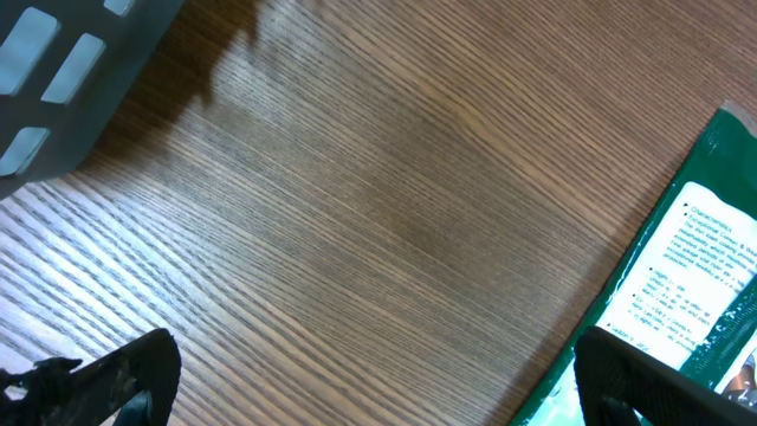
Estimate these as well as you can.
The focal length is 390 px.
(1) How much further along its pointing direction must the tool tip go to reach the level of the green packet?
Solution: 3.0 inches
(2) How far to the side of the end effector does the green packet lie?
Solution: Right by 5.6 inches
